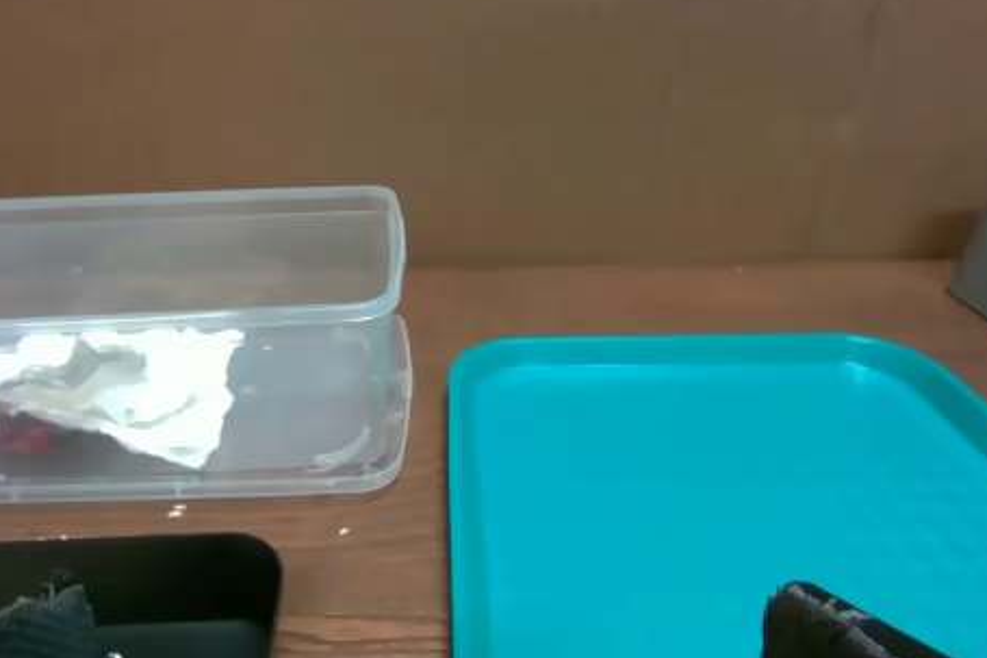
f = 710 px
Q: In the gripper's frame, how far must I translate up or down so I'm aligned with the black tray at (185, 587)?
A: It's 0.135 meters down.
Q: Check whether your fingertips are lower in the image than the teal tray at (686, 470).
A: Yes.
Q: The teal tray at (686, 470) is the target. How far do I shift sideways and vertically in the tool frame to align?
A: It's 0.134 meters right and 0.143 meters down.
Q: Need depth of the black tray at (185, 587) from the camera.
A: About 0.284 meters from the camera.
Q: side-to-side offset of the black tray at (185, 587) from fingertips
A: That's 0.099 meters left.
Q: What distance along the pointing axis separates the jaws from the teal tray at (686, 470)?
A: 0.238 meters ahead.
